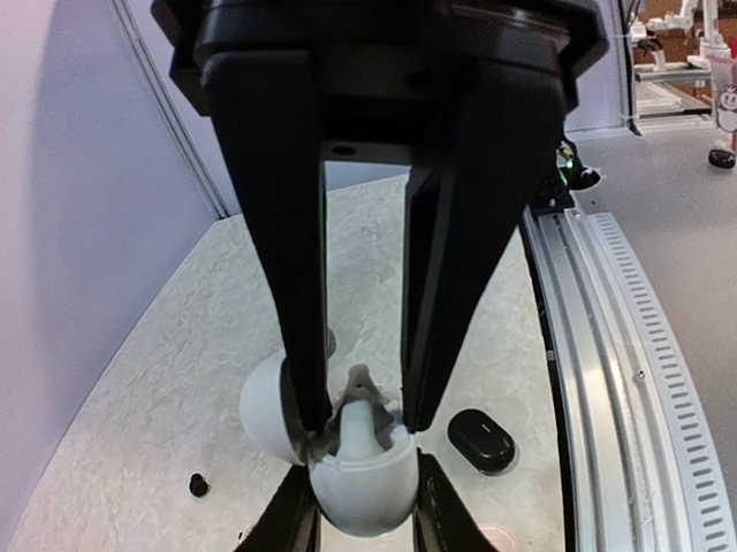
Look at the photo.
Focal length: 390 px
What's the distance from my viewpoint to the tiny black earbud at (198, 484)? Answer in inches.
About 14 inches
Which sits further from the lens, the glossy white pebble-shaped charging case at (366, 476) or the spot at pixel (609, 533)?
The spot at pixel (609, 533)
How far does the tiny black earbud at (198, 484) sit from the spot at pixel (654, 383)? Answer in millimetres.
About 460 millimetres
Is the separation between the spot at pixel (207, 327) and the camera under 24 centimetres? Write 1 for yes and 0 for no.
0
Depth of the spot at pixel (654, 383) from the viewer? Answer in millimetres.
About 280 millimetres
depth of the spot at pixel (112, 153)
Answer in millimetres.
About 686 millimetres
